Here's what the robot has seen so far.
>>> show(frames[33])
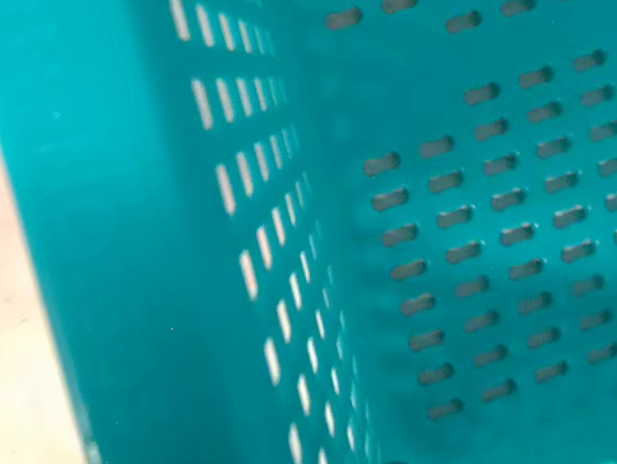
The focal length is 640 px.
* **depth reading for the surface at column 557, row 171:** 16.2 cm
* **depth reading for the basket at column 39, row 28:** 5.4 cm
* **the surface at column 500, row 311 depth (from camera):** 16.5 cm
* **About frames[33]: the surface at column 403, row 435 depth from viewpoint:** 16.6 cm
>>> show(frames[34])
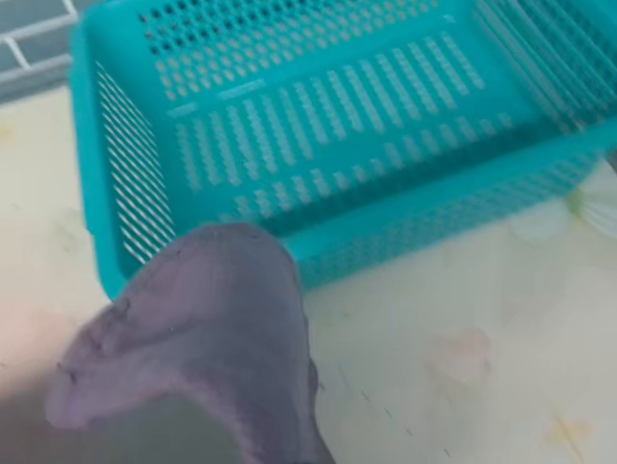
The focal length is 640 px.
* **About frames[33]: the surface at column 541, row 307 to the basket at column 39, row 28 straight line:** 14.3 cm
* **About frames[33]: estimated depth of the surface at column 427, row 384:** 16.5 cm
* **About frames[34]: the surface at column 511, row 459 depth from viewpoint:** 39.0 cm
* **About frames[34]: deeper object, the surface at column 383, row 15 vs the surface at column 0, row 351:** the surface at column 383, row 15
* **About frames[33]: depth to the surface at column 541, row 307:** 16.7 cm
